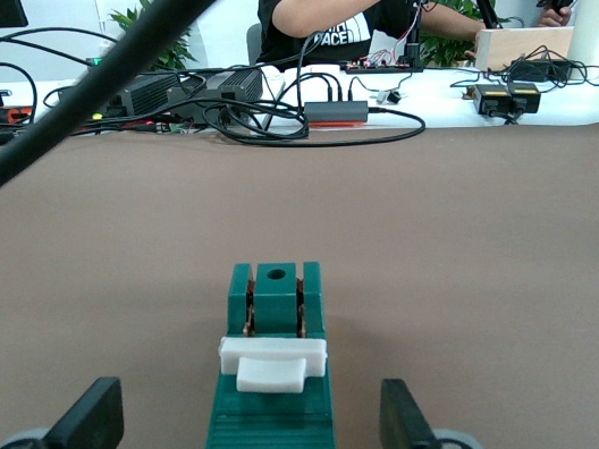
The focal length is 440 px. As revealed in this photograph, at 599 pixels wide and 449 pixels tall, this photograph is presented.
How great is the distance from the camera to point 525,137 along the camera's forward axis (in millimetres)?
556

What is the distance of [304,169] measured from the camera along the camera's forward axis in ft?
1.55

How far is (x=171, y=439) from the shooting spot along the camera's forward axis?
177 millimetres

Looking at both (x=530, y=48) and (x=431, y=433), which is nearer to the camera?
(x=431, y=433)

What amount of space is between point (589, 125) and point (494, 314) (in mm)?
486

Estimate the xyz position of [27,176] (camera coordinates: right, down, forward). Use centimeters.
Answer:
(-30.4, -5.4, 48.3)

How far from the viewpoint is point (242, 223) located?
35.9cm

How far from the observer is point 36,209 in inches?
15.72

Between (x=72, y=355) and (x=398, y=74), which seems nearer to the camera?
(x=72, y=355)

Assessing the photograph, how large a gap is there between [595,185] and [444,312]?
267 millimetres

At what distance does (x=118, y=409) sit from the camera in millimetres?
144

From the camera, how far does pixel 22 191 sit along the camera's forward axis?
44.3cm

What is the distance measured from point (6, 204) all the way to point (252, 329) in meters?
0.35

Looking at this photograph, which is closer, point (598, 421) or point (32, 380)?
point (598, 421)

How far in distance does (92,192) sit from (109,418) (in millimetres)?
346

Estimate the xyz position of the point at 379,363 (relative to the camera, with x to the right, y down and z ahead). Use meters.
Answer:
(0.039, 0.068, 0.213)

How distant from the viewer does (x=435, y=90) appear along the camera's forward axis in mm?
923
